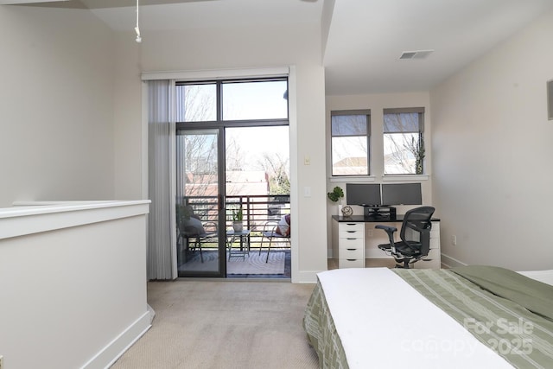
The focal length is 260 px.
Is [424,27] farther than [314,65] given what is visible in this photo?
No

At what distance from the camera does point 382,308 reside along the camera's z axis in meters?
1.19

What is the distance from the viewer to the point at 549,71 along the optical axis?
216 cm

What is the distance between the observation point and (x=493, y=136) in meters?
2.77

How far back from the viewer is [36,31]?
225 cm

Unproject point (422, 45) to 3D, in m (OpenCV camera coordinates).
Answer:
(1.53, -1.45, 2.68)

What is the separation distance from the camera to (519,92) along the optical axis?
244cm

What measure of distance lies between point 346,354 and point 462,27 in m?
2.90

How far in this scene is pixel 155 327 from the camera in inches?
83.0

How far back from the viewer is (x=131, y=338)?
189 cm

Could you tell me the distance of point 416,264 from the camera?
3676mm

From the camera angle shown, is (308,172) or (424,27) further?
(308,172)

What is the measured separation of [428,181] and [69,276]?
4.49 metres

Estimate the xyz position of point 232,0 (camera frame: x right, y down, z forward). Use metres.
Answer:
(-0.48, -1.99, 2.77)

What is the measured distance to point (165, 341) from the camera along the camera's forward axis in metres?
1.91

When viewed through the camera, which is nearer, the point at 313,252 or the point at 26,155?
the point at 26,155

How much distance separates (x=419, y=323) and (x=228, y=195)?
2922 millimetres

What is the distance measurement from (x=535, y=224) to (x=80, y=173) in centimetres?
445

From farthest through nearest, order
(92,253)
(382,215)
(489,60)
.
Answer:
(382,215), (489,60), (92,253)

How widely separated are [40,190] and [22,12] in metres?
1.48

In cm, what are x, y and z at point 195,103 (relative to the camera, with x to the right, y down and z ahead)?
(-107, -107, 339)

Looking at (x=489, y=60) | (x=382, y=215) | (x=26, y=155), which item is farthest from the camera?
(x=382, y=215)

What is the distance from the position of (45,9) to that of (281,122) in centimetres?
249
